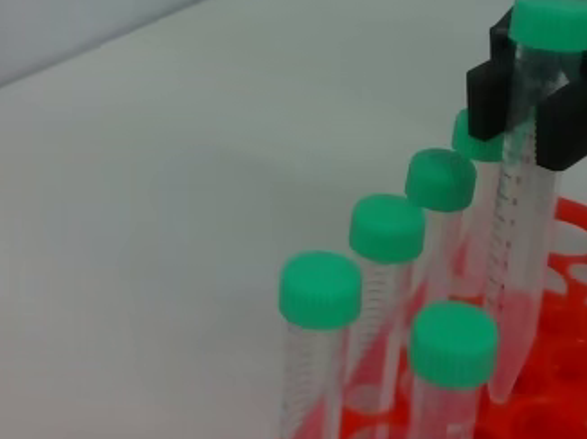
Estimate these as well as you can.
* **measured depth of the test tube located at (553, 26):** 31.5cm
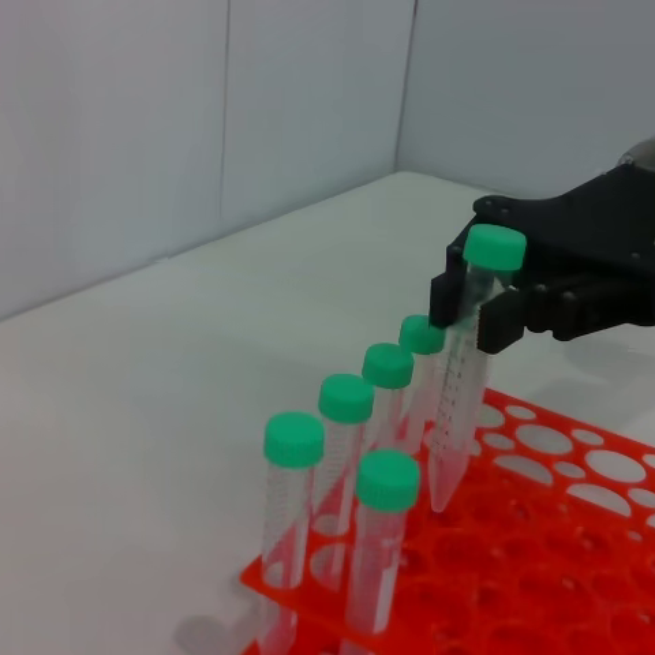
* **measured depth of the green cap located at (389, 476):** 26.9cm
